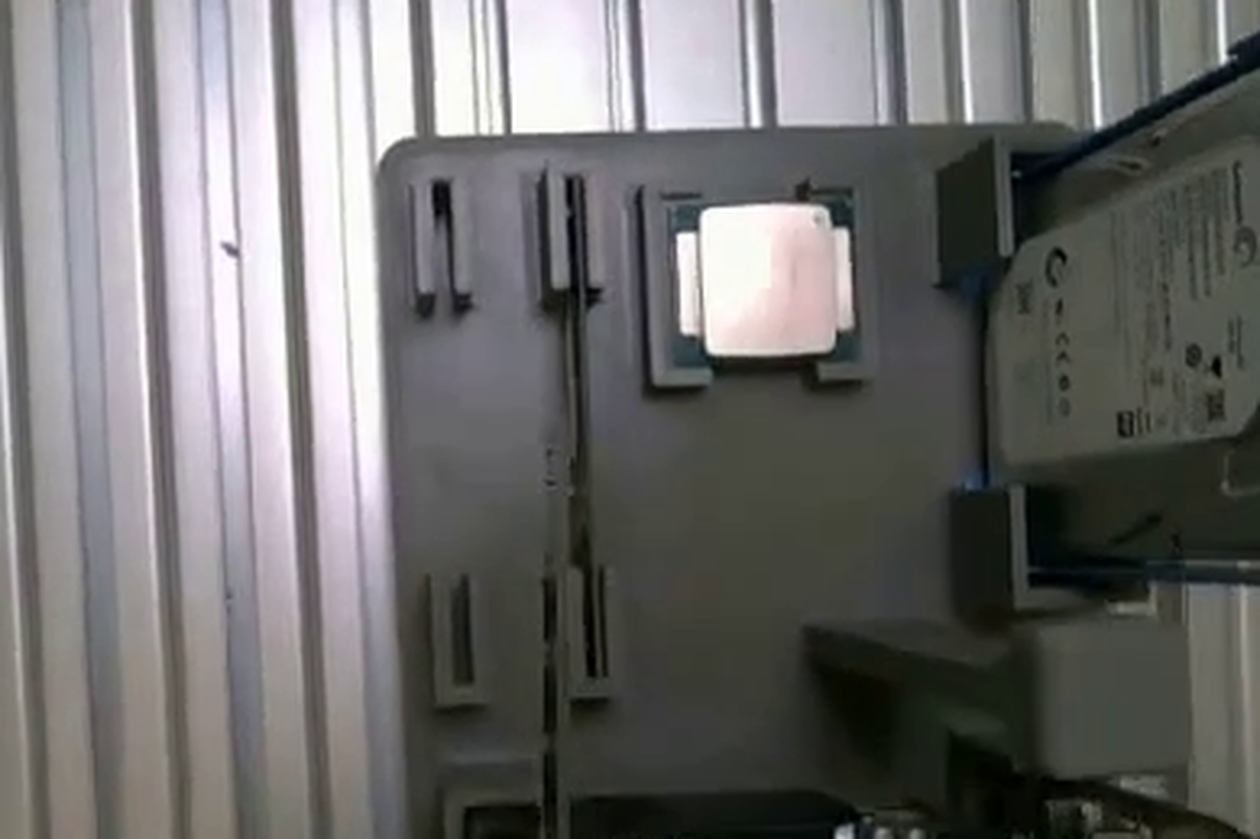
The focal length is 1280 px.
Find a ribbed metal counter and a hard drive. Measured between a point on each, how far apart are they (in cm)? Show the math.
Ribbed metal counter: at (170, 581), depth ≈ 36.7 cm
Hard drive: at (1190, 306), depth ≈ 27.4 cm
Difference in the image plane ≈ 24.9 cm
Depth difference = 36.7 - 27.4 = 9.3 cm
Straight-line distance = √(difference in the image plane² + depth difference²) = √(24.9² + 9.3²) = 26.6 cm
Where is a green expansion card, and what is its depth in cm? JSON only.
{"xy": [979, 834], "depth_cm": 30.7}
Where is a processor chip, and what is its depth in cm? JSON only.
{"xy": [769, 280], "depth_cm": 35.3}
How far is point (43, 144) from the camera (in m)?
0.364
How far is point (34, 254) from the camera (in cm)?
36.4
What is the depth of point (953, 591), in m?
0.369
